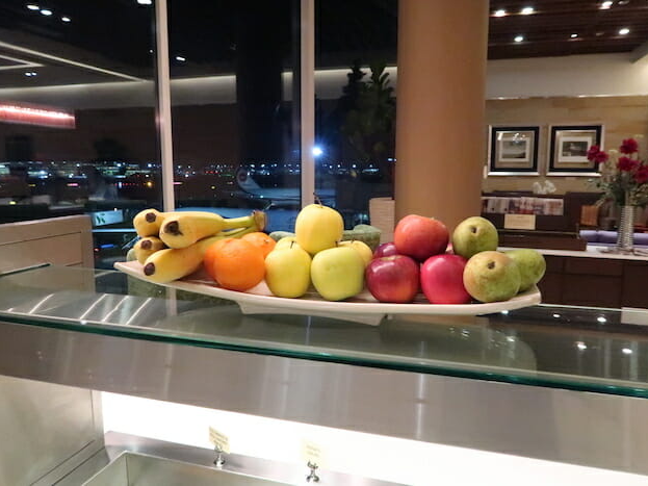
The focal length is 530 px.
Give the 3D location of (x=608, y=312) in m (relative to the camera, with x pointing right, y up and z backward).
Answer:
(0.48, -0.12, -0.88)

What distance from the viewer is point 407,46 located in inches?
121

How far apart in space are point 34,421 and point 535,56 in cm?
889

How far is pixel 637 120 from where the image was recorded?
8247 millimetres

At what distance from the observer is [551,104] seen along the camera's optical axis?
8.50m

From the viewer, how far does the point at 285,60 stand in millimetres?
4815

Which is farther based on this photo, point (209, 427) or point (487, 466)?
point (209, 427)

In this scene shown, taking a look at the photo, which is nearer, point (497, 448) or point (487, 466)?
point (497, 448)

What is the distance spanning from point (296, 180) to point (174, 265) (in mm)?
4142

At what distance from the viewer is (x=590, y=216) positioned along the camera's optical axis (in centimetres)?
771

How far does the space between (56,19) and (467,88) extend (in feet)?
8.57

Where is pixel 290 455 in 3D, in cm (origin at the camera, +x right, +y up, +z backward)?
(-7, -45, -111)

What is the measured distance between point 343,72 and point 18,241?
428 centimetres

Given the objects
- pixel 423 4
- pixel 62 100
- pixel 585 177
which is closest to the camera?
pixel 423 4

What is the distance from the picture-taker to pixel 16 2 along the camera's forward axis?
3110 mm

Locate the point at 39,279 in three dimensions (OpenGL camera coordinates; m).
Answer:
(-0.57, -0.07, -1.06)

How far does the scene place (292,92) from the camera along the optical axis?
4803 mm

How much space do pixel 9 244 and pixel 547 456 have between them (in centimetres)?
110

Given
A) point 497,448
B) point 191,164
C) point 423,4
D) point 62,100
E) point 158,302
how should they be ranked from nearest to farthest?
1. point 497,448
2. point 158,302
3. point 423,4
4. point 62,100
5. point 191,164

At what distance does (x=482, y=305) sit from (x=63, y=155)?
11.6 ft

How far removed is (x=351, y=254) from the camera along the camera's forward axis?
78 cm

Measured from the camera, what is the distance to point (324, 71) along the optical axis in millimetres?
4965

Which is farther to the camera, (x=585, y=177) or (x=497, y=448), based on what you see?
(x=585, y=177)
